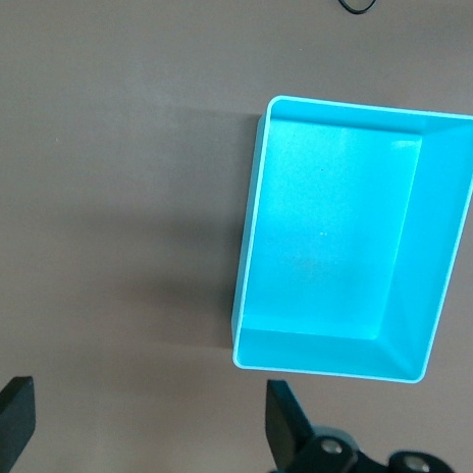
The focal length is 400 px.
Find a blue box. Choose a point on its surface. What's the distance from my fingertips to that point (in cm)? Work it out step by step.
Where the fingertips would meet: pixel (153, 389), depth ≈ 16.4 cm
Blue box: pixel (359, 196), depth ≈ 53.8 cm
Forward = object depth - fingertip depth = 53.8 - 16.4 = 37.4 cm
Right of the fingertips ≈ 25.6 cm
Down from the fingertips ≈ -12.8 cm
Distance = √(forward² + right² + down²) = √(37.4² + 25.6² + (-12.8)²) = 47.1 cm
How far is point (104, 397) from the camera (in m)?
0.60
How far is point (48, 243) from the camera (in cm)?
55.5
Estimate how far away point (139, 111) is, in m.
0.52
